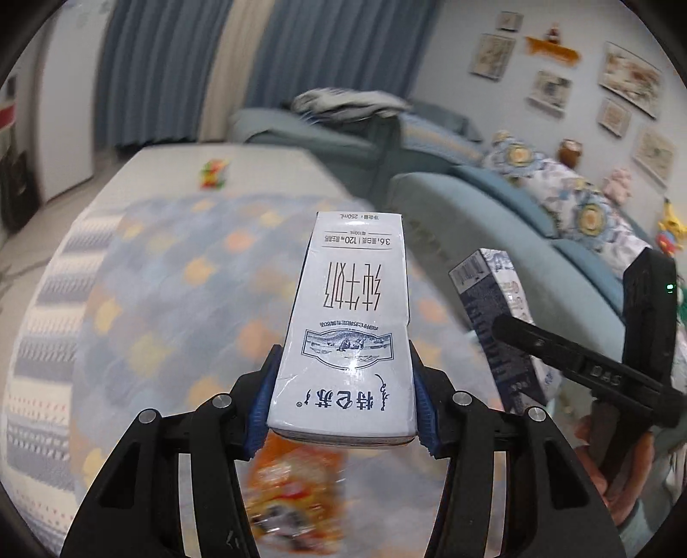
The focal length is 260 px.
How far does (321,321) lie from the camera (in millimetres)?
114

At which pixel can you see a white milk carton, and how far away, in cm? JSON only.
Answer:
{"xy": [349, 326], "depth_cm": 11.1}

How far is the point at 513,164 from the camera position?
115.4 cm

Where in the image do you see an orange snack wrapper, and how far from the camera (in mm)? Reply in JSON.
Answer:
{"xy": [296, 490], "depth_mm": 175}

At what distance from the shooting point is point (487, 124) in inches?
59.39

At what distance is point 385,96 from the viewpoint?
4.314 ft

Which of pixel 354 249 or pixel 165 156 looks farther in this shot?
pixel 165 156

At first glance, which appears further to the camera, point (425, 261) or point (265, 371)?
point (425, 261)

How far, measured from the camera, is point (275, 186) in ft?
2.085

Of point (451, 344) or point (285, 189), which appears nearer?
point (451, 344)

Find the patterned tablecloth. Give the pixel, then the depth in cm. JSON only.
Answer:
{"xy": [163, 309], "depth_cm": 27.3}

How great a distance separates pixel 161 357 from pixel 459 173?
4.854 ft

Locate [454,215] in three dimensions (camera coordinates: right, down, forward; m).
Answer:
(0.442, -0.272, 0.962)

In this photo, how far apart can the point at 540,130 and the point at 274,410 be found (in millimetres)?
2016

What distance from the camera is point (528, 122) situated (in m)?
1.217

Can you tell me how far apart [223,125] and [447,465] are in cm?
229.2

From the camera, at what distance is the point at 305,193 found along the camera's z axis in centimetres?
64.4

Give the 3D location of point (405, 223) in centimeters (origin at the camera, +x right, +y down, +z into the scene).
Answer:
(29.2, -28.6, 121.2)

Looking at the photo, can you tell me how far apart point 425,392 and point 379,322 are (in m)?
0.038

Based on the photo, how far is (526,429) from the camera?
0.057 meters
